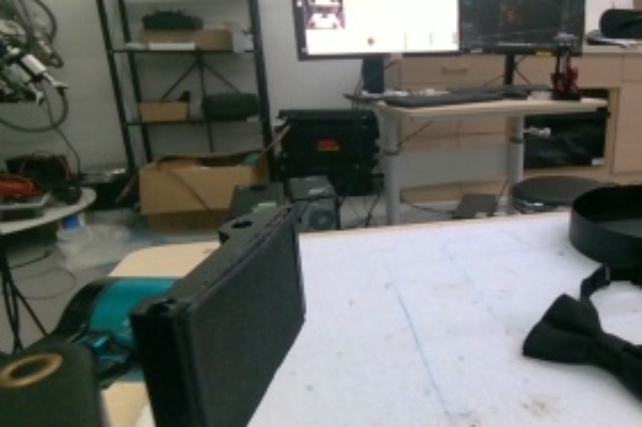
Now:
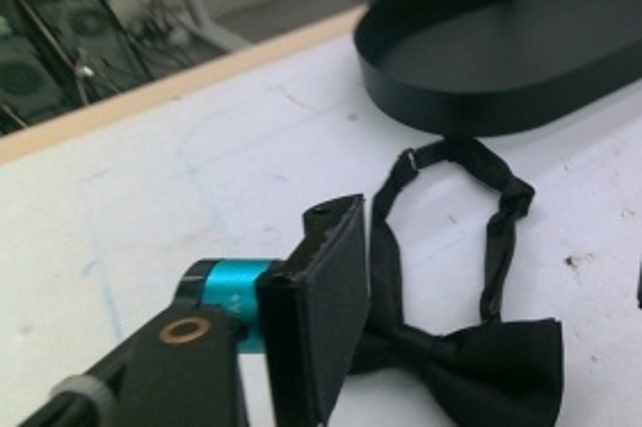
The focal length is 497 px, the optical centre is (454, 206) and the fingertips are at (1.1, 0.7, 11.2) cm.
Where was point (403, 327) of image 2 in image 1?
[604, 334]
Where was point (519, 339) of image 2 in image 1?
out of view
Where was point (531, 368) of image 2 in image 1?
out of view
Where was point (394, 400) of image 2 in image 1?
[592, 380]
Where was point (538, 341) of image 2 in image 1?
out of view
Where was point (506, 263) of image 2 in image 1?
out of view
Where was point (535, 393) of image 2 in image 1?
out of view
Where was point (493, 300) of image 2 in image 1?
out of view
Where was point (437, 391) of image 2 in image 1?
[625, 375]
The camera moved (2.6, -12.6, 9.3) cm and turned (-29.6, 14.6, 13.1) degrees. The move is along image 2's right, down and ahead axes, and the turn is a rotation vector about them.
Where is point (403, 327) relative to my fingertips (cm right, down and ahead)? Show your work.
Match in image 1: (604, 334)
Lens distortion: small
Without the rotation = (604, 334) rotated by (29.6, -14.6, -13.1) degrees = (467, 50)
Shift in y = 50 - 327 = -277 px
Pixels from centre = 50 - 206 = -156 px
Depth = (focal length * move down - pixels from centre * move ahead) / shift = (497 * (-12.6) - (-156) * 9.3) / (-277) = (-6262.2 - (-1450.8)) / (-277) = -4811.4 / (-277) = 17.4 cm
Right of the camera = (x - centre x) * depth / focal length = (403 - 454) * 17.4 / 497 = -1.8 cm
Down from the camera = (y - centre y) * depth / focal length = (327 - 206) * 17.4 / 497 = 4.2 cm
Offset = (right, down, depth) - fingertips = (-1.8, 4.2, 17.4) - (1.1, 0.7, 11.2) = (-2.9, 3.5, 6.2) cm
Is that point where the fingertips would close? no
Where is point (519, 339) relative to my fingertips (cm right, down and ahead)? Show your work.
Match in image 1: out of view, so can't triangulate
Depth: about 16.2 cm
Right of the camera = (x - centre x) * depth / focal length = (519 - 454) * 16.2 / 497 = 2.1 cm
Down from the camera = (y - centre y) * depth / focal length = (339 - 206) * 16.2 / 497 = 4.3 cm
Offset = (right, down, depth) - fingertips = (2.1, 4.3, 16.2) - (1.1, 0.7, 11.2) = (1.0, 3.6, 5.0) cm
Is that point where the fingertips would close? no
